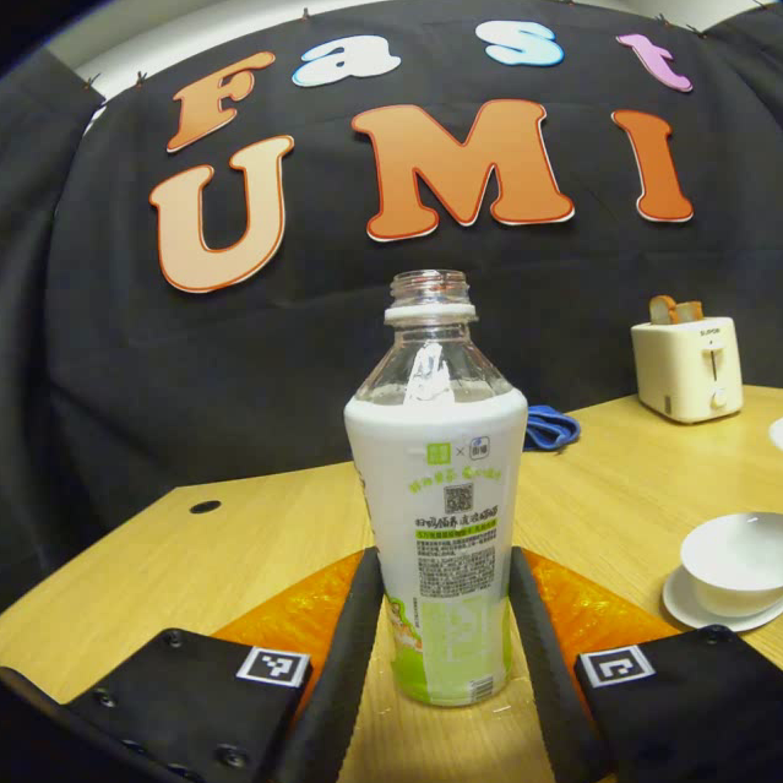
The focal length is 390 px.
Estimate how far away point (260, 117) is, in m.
0.540
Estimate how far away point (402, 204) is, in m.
0.550
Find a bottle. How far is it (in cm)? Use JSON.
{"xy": [434, 412], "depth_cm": 10.0}
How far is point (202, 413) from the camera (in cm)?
59.0
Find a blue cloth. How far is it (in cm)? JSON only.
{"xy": [554, 428], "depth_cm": 51.2}
